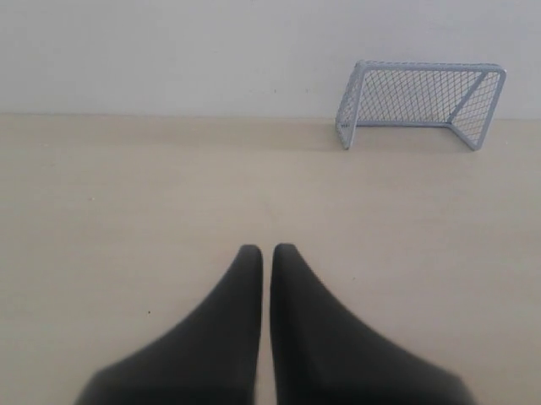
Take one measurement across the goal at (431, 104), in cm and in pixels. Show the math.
Real size: about 21.9 cm
Edge pixels: (341, 104), (495, 105)
Size in pixels = sqrt((495 - 341)^2 + (105 - 104)^2) = 154 px
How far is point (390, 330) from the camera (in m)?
0.334
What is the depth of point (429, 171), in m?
0.564
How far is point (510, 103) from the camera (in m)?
0.722
